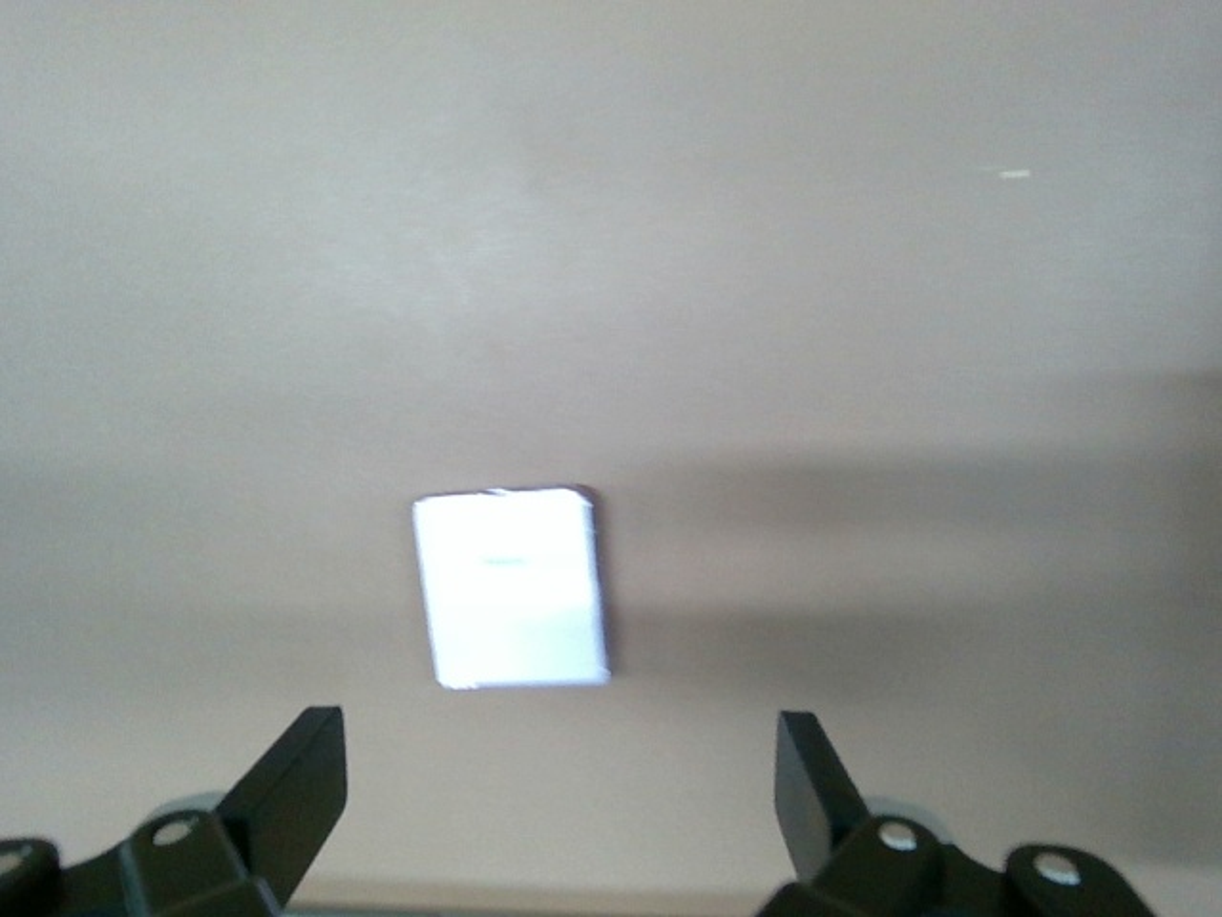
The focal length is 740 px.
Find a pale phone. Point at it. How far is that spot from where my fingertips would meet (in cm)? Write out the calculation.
Where the fingertips would meet: pixel (567, 730), depth: about 16.4 cm
Pale phone: pixel (510, 589), depth: about 32.9 cm
Forward = object depth - fingertip depth = 32.9 - 16.4 = 16.5 cm
Right of the fingertips: about -3.6 cm
Down from the fingertips: about -0.3 cm
Straight-line distance = sqrt(forward^2 + right^2 + down^2) = sqrt(16.5^2 + (-3.6)^2 + (-0.3)^2) = 16.9 cm
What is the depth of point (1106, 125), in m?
0.28
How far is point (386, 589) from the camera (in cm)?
33.5
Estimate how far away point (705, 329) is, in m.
0.31
